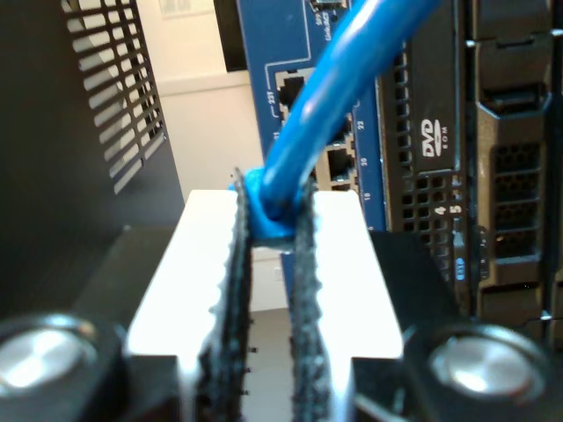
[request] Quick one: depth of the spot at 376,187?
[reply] 20.7 centimeters
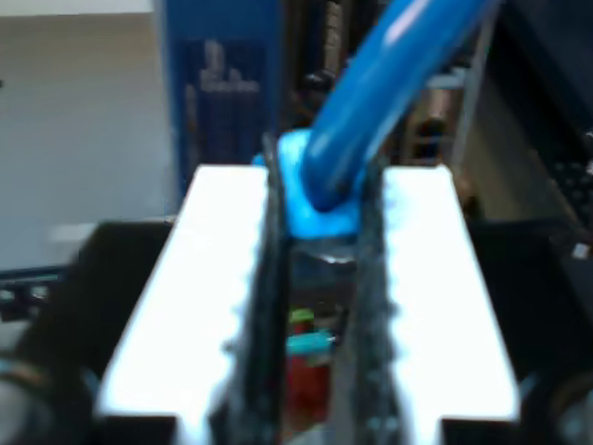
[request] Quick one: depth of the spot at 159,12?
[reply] 31.1 centimeters
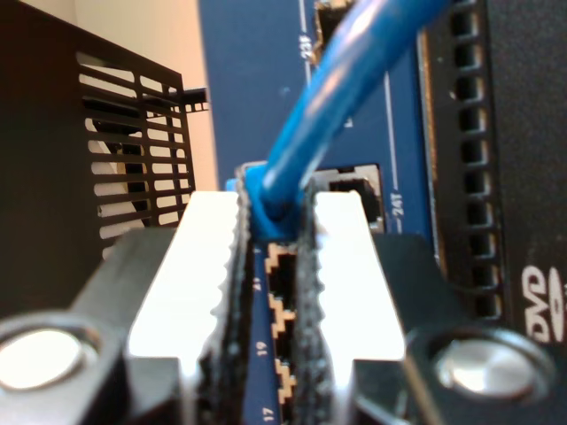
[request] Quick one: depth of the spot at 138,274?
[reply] 8.2 centimeters
